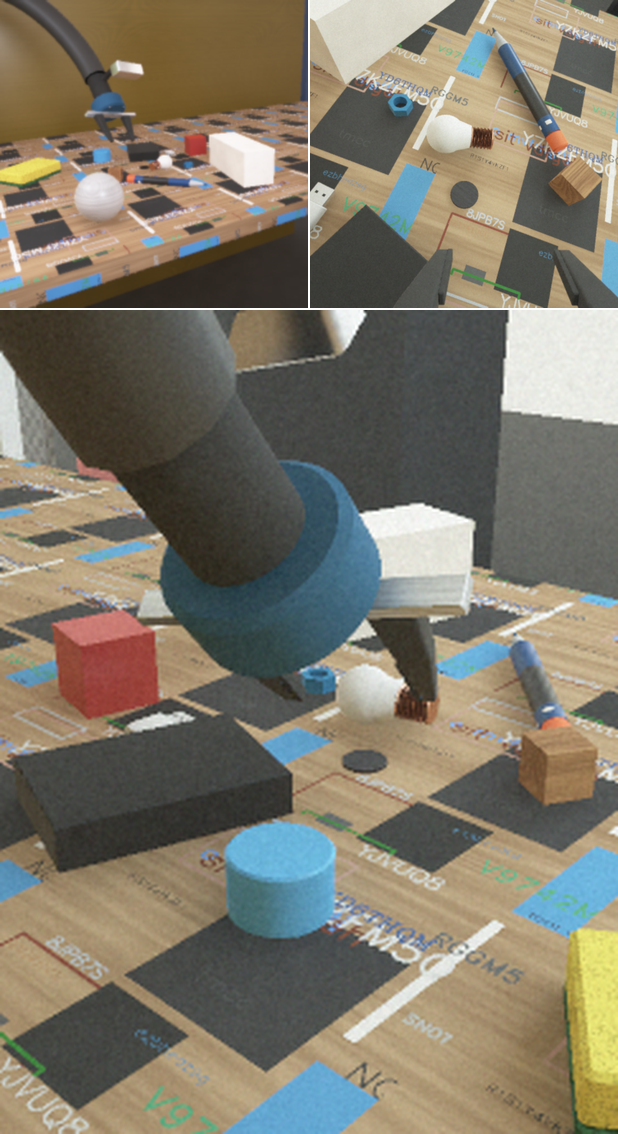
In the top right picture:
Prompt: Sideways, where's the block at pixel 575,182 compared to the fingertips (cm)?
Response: Just about 5.7 cm right.

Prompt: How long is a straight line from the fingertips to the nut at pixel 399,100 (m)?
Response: Roughly 0.147 m.

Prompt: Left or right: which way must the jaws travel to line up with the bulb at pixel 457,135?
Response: Left, as far as I can tell.

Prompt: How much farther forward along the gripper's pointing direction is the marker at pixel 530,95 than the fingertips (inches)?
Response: The marker at pixel 530,95 is 4.7 in ahead.

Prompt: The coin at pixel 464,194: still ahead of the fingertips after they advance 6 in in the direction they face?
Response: No.

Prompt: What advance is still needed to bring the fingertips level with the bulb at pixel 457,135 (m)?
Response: Still 0.068 m.

